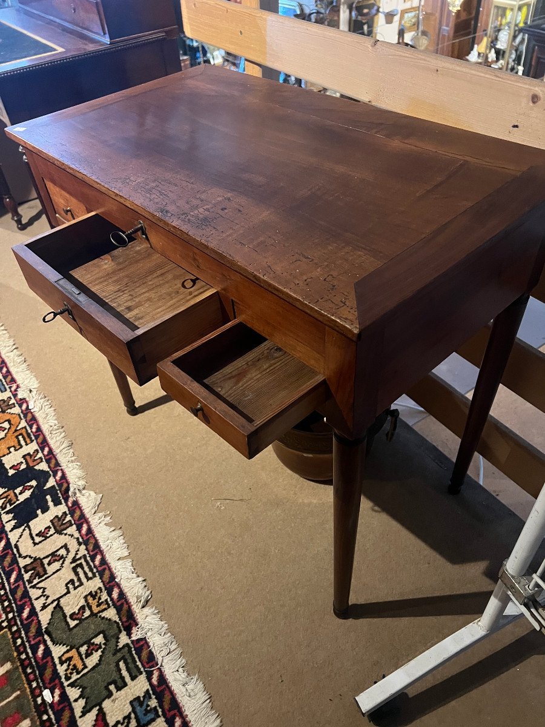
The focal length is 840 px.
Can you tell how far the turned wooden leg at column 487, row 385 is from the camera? I'd estimate 187.4 cm.
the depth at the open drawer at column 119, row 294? I'd estimate 174.9 cm.
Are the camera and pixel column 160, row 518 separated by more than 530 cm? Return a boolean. False
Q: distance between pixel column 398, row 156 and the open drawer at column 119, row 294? Straight line: 63.6 cm.
